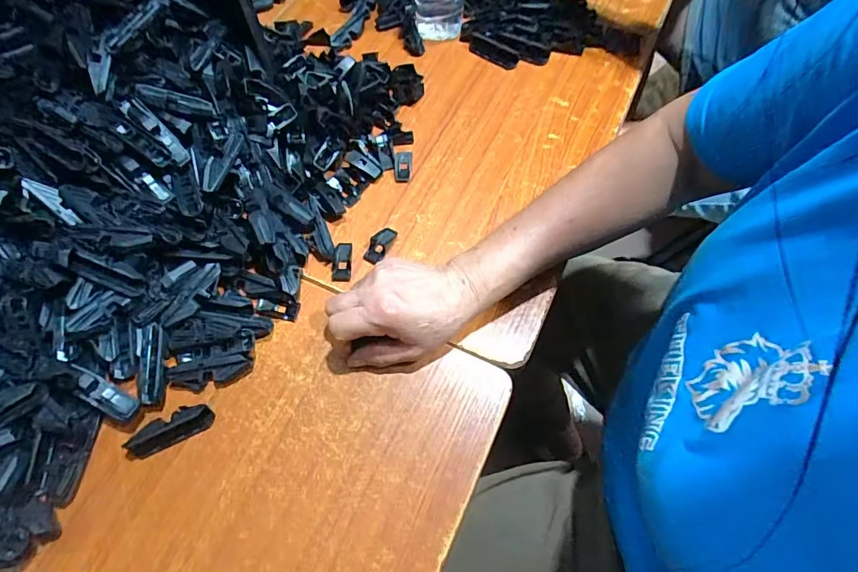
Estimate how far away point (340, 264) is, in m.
0.440
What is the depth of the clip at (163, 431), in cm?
37.8
